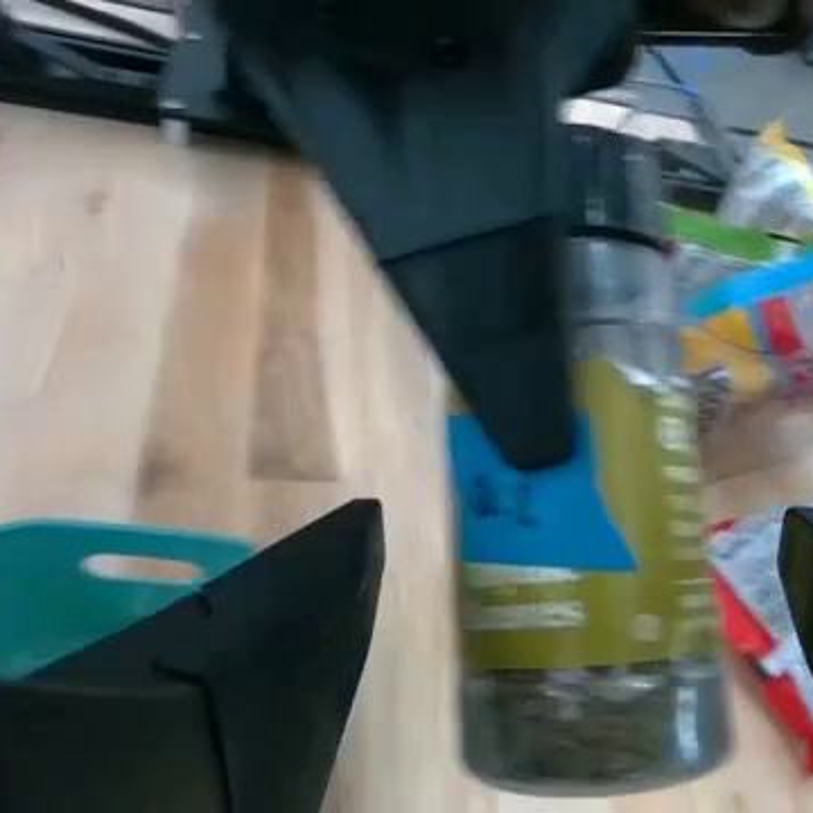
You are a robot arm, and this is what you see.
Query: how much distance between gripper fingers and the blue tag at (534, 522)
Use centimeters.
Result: 0.8
